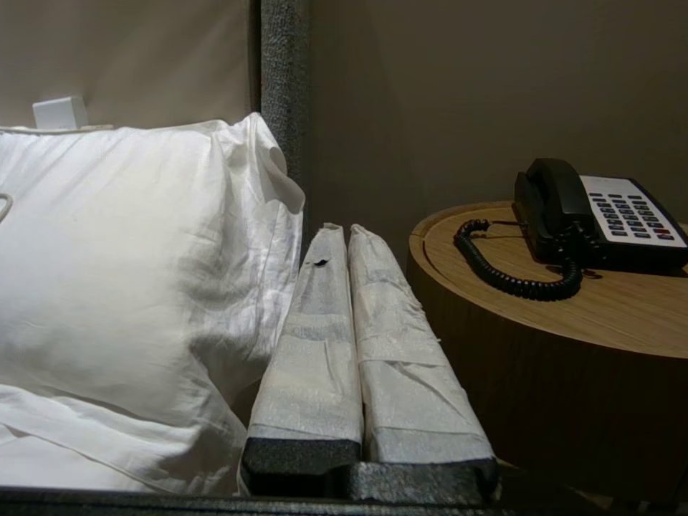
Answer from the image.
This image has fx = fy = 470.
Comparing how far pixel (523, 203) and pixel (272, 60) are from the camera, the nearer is pixel (272, 60).
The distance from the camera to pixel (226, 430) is thirty-six centimetres.
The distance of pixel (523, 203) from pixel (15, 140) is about sixty-four centimetres.
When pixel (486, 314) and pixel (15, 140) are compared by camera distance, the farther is pixel (15, 140).
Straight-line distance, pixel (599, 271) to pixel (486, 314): eighteen centimetres.
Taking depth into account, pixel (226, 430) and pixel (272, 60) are forty-one centimetres apart.
